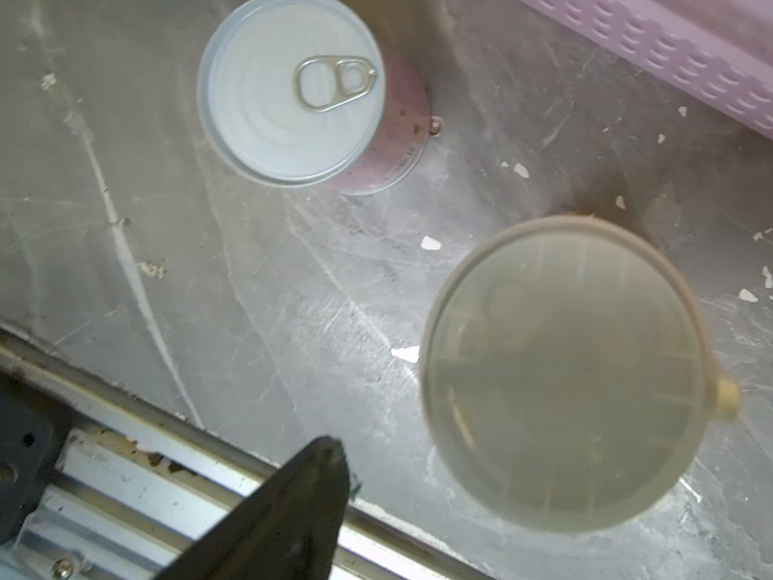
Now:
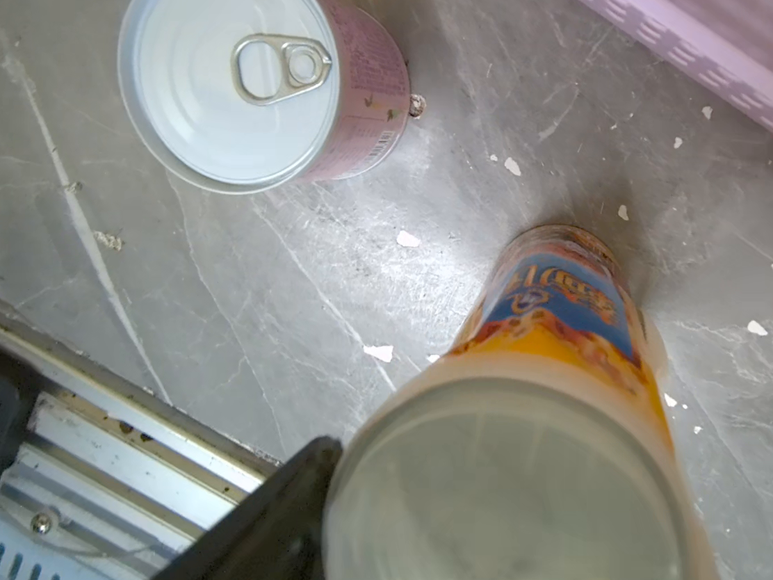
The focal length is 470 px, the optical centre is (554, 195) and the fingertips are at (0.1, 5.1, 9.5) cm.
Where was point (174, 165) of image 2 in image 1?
[240, 168]
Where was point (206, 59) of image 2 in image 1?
[271, 77]
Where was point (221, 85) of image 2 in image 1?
[283, 97]
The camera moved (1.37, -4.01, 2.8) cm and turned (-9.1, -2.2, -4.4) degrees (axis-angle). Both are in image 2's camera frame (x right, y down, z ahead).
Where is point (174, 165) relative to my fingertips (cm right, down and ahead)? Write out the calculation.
Match in image 1: (240, 168)
Lens distortion: small
Without the rotation = (240, 168) rotated by (9.1, 2.2, 4.4) degrees = (264, 70)
Disparity in y = 70 − 165 = -95 px
Pixels from centre = 70 − 195 = -125 px
Depth = (focal length × move down − pixels from centre × move ahead) ÷ disparity = (470 × (-4.01) − (-125) × 2.8) ÷ (-95) = (-1884.7 − (-350)) ÷ (-95) = -1534.7 ÷ (-95) = 16.2 cm
Right of the camera ≈ -13.2 cm
Down from the camera ≈ -0.9 cm
From the fingertips = (right, down, depth) − fingertips = (-13.2, -0.9, 16.2) − (0.1, 5.1, 9.5) = (-13.3, -6.0, 6.7) cm
Between the fingers? no
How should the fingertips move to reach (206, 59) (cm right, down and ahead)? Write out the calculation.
Match in image 1: (271, 77)
Lens distortion: small
Without the rotation = (271, 77) rotated by (9.1, 2.2, 4.4) degrees = (293, -25)
Disparity in x = 293 − 206 = 87 px
Pixels from centre = 293 − 554 = -261 px
Depth = (focal length × move right − pixels from centre × move ahead) ÷ disparity = (470 × 1.37 − (-261) × 2.8) ÷ 87 = (643.9 − (-730.8)) ÷ 87 = 1374.7 ÷ 87 = 15.8 cm
Right of the camera ≈ -11.7 cm
Down from the camera ≈ -4.3 cm
From the fingertips = (right, down, depth) − fingertips = (-11.7, -4.3, 15.8) − (0.1, 5.1, 9.5) = (-11.8, -9.4, 6.3) cm
Between the fingers? no
